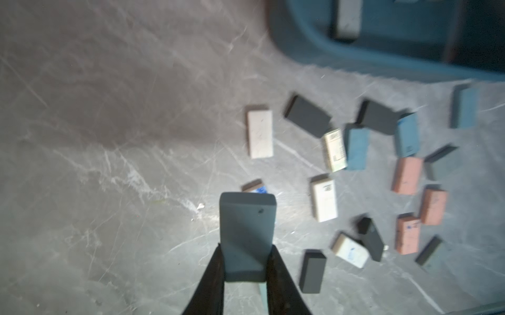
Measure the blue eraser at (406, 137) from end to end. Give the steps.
Real size ≈ 4.5 cm
Endpoints: (404, 116), (408, 155)
Size in the image = sqrt((408 - 404)^2 + (155 - 116)^2) = 39 px
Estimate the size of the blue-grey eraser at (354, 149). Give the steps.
Real size ≈ 4.5 cm
Endpoints: (353, 169), (357, 127)
Size in the image = sqrt((357 - 353)^2 + (169 - 127)^2) = 42 px
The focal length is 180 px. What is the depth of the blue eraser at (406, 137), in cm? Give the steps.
Depth = focal length * real size / size in the image = 180 * 4.5 / 39 = 20.8 cm
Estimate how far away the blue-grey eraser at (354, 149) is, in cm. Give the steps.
Depth = focal length * real size / size in the image = 180 * 4.5 / 42 = 19.3 cm
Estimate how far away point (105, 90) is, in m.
0.158
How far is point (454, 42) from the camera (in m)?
0.200
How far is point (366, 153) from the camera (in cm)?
20.0
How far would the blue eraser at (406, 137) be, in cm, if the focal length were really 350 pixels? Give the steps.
Depth = focal length * real size / size in the image = 350 * 4.5 / 39 = 40.4 cm
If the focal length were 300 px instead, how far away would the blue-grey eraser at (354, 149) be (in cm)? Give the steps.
Depth = focal length * real size / size in the image = 300 * 4.5 / 42 = 32.1 cm
